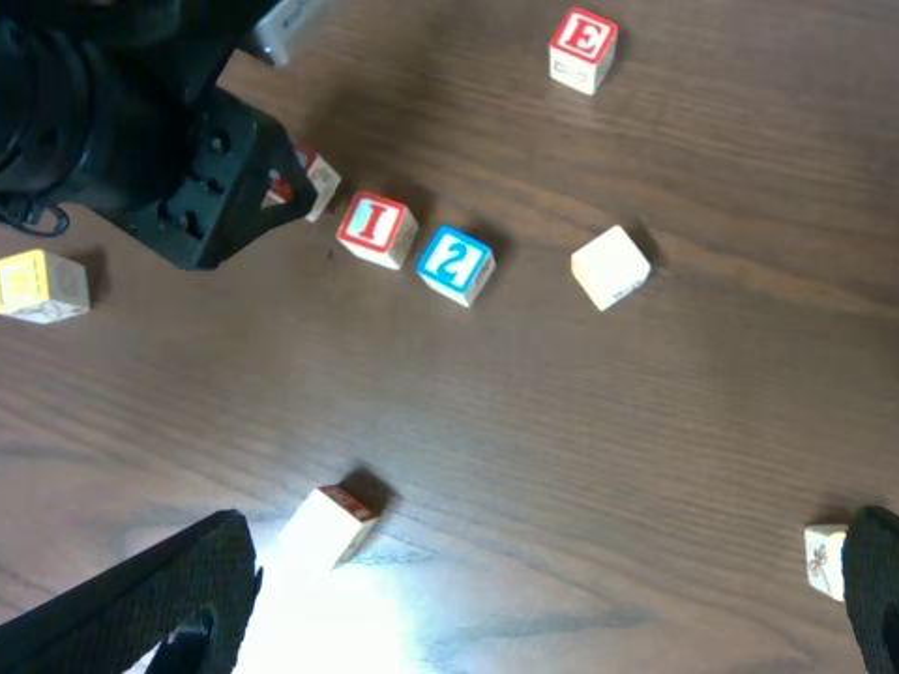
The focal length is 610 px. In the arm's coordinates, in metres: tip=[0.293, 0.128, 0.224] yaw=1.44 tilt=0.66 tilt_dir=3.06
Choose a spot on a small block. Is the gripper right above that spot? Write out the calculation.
Small block: pixel (825, 560)
Spot straight below the gripper: (557, 500)
Offset right in the picture: about 0.129 m
Offset up in the picture: about -0.026 m
Picture right, in the arm's axes = (cos(yaw), sin(yaw)) = (cos(1.44), sin(1.44)) = (0.130, 0.991)
Picture up, in the arm's axes = (-sin(yaw), cos(yaw)) = (-0.991, 0.130)
Move = offset right * picture right + offset up * picture up = 0.129 * (0.130, 0.991) + (-0.026) * (-0.991, 0.130) = (0.043, 0.124) m
New position = tip + move = (0.293, 0.128) + (0.043, 0.124) = (0.336, 0.252) m
Length of the move = sqrt(0.043^2 + 0.124^2) = 0.131 m
Lined up (within 0.02 m)? 0.131 >= 0.02, so no
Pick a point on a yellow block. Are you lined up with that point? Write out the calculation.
Yellow block: pixel (38, 287)
Spot straight below the gripper: (557, 500)
Offset right in the picture: about -0.278 m
Offset up in the picture: about 0.108 m
Picture right, in the arm's axes = (cos(yaw), sin(yaw)) = (cos(1.44), sin(1.44)) = (0.130, 0.991)
Picture up, in the arm's axes = (-sin(yaw), cos(yaw)) = (-0.991, 0.130)
Move = offset right * picture right + offset up * picture up = -0.278 * (0.130, 0.991) + 0.108 * (-0.991, 0.130) = (-0.143, -0.261) m
New position = tip + move = (0.293, 0.128) + (-0.143, -0.261) = (0.150, -0.133) m
Length of the move = sqrt((-0.143)^2 + (-0.261)^2) = 0.298 m
Lined up (within 0.02 m)? 0.298 >= 0.02, so no
